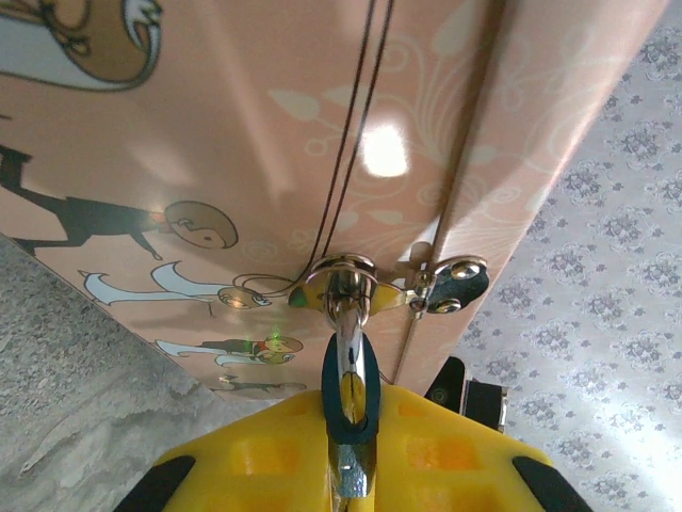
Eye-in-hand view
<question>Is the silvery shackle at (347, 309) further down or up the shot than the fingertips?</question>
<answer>Up</answer>
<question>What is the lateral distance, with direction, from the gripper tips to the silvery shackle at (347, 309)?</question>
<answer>Left 0.1 cm</answer>
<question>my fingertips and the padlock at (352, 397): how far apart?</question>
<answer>Around 2.1 cm</answer>
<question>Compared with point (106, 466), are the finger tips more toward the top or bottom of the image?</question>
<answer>Top</answer>
